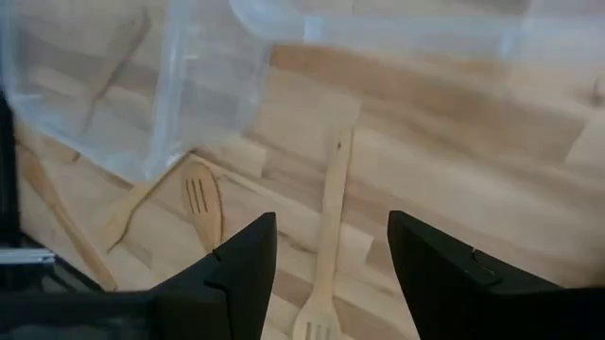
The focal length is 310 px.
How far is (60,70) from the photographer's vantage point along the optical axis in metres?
0.469

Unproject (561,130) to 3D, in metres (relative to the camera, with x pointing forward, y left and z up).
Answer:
(0.234, -0.195, 0.031)

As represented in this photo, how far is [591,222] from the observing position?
0.783 feet

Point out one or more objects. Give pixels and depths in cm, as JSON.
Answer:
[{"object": "slotted spatula", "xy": [333, 204], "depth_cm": 31.9}]

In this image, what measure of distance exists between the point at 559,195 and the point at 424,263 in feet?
0.779

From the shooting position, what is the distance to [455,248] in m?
0.075

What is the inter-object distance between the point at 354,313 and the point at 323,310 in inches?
1.43

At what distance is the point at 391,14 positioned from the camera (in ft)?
0.864

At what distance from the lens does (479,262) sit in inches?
2.66

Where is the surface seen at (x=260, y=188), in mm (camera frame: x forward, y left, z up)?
(358, 57, -21)

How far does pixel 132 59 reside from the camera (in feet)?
1.310

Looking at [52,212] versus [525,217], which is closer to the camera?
[525,217]

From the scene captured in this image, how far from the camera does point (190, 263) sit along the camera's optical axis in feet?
1.424

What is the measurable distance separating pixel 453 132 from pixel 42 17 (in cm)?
59.8

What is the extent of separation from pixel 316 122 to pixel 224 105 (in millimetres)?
116

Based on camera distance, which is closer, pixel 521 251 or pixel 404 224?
pixel 404 224

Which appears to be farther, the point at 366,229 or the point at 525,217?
the point at 366,229

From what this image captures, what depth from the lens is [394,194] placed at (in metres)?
0.296
